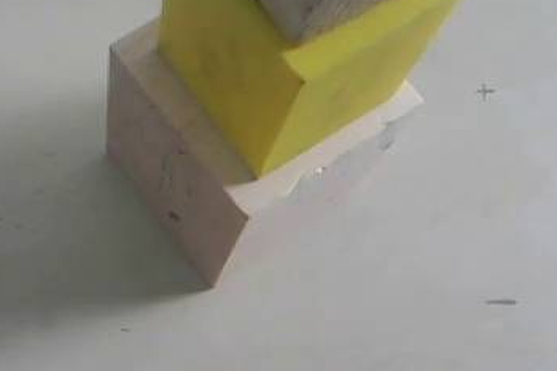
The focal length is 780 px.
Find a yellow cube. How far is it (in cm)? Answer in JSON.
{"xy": [272, 93], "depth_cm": 21.7}
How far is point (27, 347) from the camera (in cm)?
30.8
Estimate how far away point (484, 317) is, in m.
0.34
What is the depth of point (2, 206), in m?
0.33
